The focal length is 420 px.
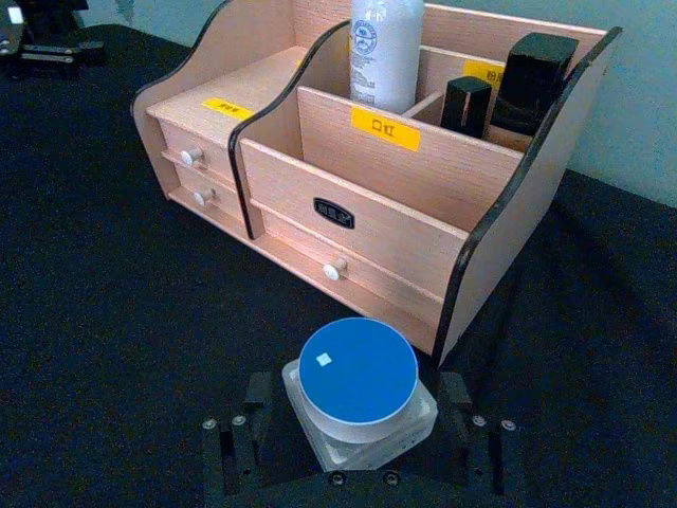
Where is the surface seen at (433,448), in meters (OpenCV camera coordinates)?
(0.050, 0.100, 0.214)

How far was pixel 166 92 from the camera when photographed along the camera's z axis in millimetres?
330

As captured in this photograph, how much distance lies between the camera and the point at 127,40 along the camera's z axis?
705mm

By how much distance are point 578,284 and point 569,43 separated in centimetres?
15.4

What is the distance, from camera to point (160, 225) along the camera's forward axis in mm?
350

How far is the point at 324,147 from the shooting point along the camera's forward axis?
0.303 metres

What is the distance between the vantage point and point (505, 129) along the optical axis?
0.760 ft

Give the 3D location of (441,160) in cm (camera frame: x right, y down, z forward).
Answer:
(6.2, -5.5, 24.4)

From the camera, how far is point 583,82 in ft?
0.722

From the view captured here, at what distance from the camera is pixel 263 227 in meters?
0.321

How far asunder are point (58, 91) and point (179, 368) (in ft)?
1.665

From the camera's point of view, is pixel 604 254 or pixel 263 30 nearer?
pixel 604 254

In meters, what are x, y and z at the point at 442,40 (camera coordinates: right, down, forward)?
(0.082, -0.163, 0.316)

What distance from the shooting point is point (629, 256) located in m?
0.298

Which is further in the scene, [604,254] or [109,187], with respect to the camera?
[109,187]

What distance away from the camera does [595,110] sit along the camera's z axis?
0.352 metres

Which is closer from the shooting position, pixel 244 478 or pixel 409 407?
pixel 244 478

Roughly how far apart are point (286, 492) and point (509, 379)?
17.7 centimetres

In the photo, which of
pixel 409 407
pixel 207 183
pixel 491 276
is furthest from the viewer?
pixel 207 183

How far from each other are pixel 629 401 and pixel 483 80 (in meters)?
0.204

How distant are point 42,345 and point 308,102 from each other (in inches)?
9.39

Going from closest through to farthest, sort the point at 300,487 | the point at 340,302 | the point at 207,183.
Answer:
the point at 300,487, the point at 340,302, the point at 207,183

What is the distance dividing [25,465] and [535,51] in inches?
13.31
